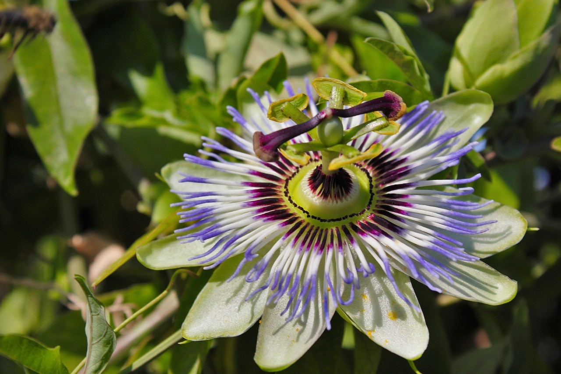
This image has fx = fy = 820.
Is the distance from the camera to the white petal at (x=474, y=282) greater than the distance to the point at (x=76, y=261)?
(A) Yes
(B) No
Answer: B
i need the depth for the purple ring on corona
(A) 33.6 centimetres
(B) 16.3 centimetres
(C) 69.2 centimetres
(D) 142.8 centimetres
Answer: B
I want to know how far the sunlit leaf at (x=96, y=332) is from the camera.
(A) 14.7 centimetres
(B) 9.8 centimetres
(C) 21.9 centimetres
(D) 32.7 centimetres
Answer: A
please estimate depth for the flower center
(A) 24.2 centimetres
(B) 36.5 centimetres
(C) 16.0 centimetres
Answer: C
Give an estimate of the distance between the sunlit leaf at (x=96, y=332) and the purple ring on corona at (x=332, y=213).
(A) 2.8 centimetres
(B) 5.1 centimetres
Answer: B
